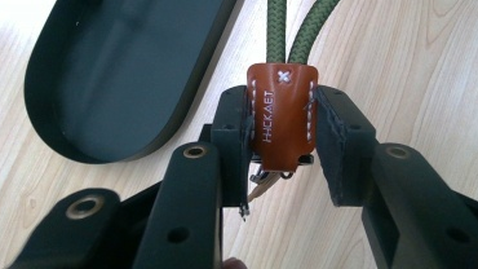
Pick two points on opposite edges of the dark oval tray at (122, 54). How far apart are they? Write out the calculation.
True size ≈ 15.8 cm
Edge pixels: (51, 12), (201, 77)
Size in the image = √((201 − 51)² + (77 − 12)²) = 163 px
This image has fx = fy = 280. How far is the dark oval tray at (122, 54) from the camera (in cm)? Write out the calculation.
Distance from the camera = focal length × true size / size in the image = 280 × 15.8 / 163 = 27.1 cm
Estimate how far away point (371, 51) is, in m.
0.256
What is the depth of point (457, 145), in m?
0.237
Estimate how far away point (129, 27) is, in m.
0.287
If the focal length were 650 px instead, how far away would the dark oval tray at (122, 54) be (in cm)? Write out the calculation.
Distance from the camera = focal length × true size / size in the image = 650 × 15.8 / 163 = 63.0 cm
